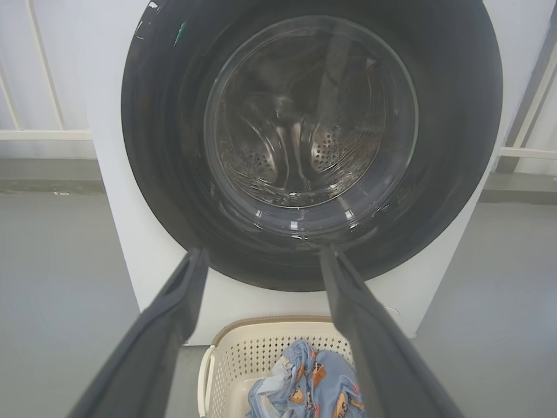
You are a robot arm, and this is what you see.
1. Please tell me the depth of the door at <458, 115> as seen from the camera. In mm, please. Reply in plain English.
The door at <458, 115> sits 372 mm from the camera.
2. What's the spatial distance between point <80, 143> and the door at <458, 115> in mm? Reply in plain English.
From point <80, 143> to the door at <458, 115> it is 1372 mm.
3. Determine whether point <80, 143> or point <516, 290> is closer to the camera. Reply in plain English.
In the comparison between point <80, 143> and point <516, 290>, the closer to the camera is point <516, 290>.
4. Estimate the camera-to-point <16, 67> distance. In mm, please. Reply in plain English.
The distance from the camera to point <16, 67> is 978 mm.
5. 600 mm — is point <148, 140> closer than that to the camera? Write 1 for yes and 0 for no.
1
